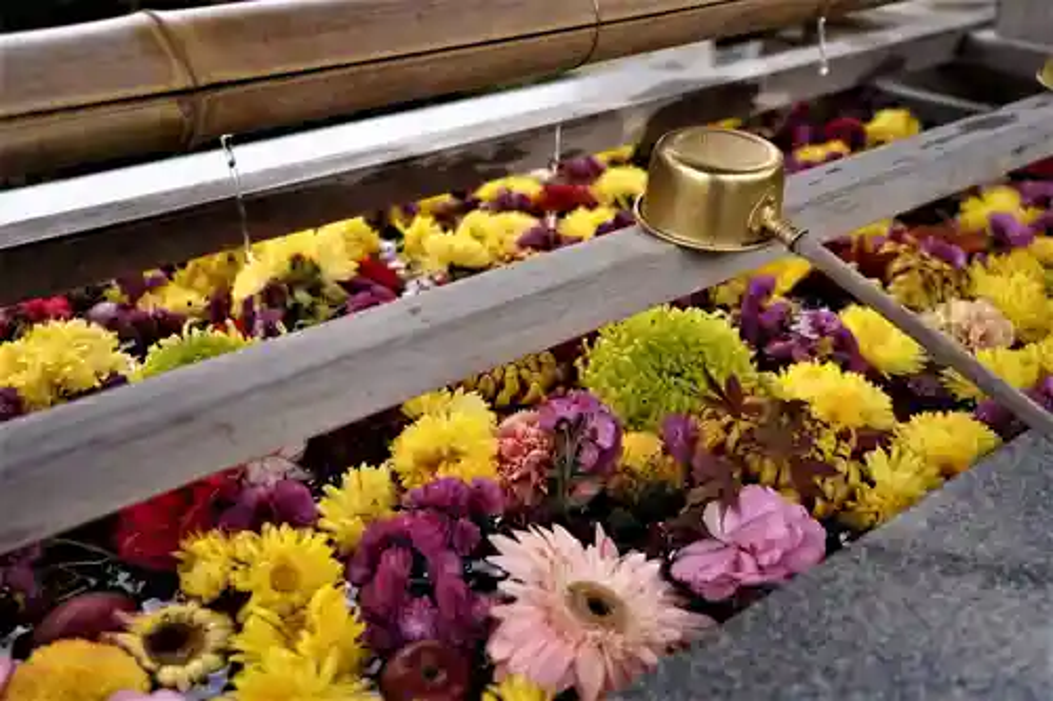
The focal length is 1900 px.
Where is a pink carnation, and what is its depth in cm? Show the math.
Location: (750, 544)
Edges: (672, 575), (816, 521)
Span in the image = √((816 − 672)² + (575 − 521)²) = 154 px
Physical span ≈ 7.1 cm
Distance from the camera = focal length × physical span ÷ span in the image = 1900 × 7.1 ÷ 154 = 87.6 cm
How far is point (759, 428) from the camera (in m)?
0.96
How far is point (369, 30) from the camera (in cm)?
88.3
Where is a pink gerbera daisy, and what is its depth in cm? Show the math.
Location: (582, 613)
Edges: (502, 592), (691, 636)
Span in the image = √((691 − 502)² + (636 − 592)²) = 194 px
Physical span ≈ 8.6 cm
Distance from the camera = focal length × physical span ÷ span in the image = 1900 × 8.6 ÷ 194 = 84.2 cm
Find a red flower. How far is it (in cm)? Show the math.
Location: (171, 521)
Edges: (118, 554), (239, 476)
Span in the image = √((239 − 118)² + (554 − 476)²) = 144 px
Physical span ≈ 6.9 cm
Distance from the camera = focal length × physical span ÷ span in the image = 1900 × 6.9 ÷ 144 = 91.0 cm
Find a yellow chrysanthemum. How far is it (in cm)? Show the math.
Location: (297, 681)
Edges: (236, 676), (378, 697)
Span in the image = √((378 − 236)² + (697 − 676)²) = 144 px
Physical span ≈ 6.0 cm
Distance from the camera = focal length × physical span ÷ span in the image = 1900 × 6.0 ÷ 144 = 79.2 cm
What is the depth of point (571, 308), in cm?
88.0
